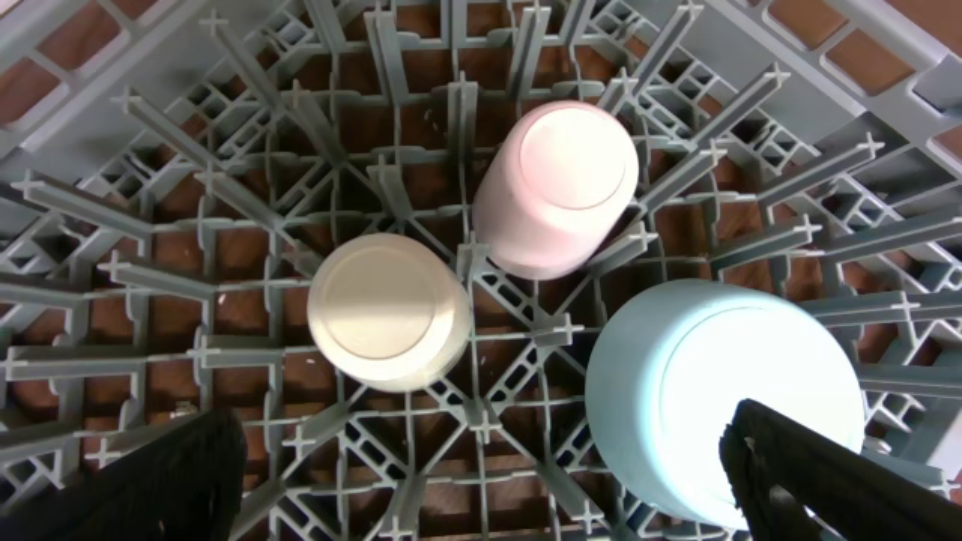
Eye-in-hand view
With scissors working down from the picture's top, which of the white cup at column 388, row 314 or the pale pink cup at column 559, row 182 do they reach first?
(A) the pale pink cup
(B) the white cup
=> A
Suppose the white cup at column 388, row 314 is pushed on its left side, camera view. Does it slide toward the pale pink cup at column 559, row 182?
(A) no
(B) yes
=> B
